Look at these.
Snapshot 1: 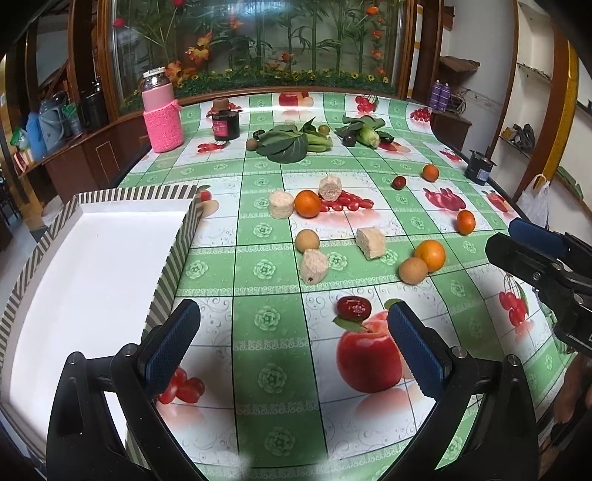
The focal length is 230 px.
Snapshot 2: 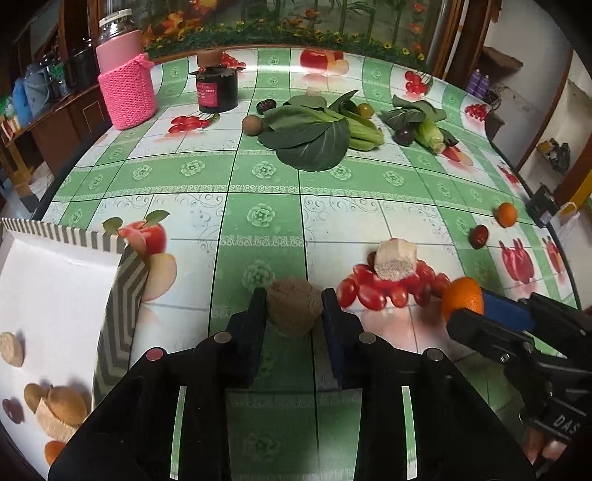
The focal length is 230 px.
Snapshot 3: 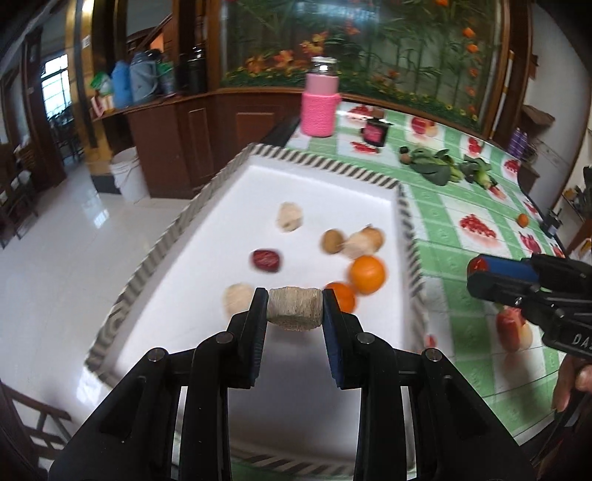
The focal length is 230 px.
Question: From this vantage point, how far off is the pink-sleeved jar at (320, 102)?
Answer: 41.3 cm

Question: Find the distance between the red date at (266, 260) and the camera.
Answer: 19.6 cm

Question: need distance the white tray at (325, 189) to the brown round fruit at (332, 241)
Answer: 11.6 cm

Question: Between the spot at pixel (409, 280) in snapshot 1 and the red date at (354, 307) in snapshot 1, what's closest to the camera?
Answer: the red date at (354, 307) in snapshot 1

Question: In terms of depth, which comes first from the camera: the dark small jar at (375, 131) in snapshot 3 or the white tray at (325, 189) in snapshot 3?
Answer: the white tray

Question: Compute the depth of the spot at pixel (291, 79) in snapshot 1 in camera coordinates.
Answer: 105.3 cm

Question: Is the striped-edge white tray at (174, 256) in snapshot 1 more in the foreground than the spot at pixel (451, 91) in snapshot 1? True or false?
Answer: true

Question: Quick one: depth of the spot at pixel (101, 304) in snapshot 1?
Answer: 15.9 cm

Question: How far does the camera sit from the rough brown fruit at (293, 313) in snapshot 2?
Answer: 10.7 cm

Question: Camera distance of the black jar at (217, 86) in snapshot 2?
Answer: 22.8 cm

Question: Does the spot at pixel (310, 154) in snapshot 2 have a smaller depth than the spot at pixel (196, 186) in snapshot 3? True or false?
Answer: true

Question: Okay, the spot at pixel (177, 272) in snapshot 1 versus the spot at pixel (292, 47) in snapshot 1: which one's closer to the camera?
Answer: the spot at pixel (177, 272) in snapshot 1

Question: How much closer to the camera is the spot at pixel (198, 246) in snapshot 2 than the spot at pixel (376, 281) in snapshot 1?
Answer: 5.7 cm

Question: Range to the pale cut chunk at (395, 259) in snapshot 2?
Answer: 12.5 cm

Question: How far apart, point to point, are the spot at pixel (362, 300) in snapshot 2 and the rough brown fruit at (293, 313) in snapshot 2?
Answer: 5.3 cm

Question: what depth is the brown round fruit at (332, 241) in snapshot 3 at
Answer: 21.7 cm

